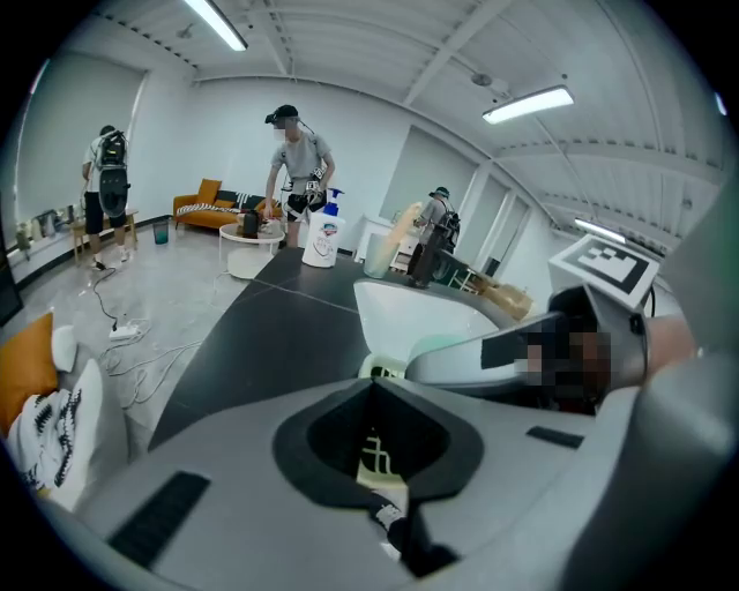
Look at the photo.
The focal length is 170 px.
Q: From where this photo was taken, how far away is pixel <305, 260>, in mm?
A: It's about 364mm away.
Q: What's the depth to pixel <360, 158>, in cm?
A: 232.9cm, roughly.
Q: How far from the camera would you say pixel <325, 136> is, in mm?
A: Pixel <325, 136> sits about 2067mm away.
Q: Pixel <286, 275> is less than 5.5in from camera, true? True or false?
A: false
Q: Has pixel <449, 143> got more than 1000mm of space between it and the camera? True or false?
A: true
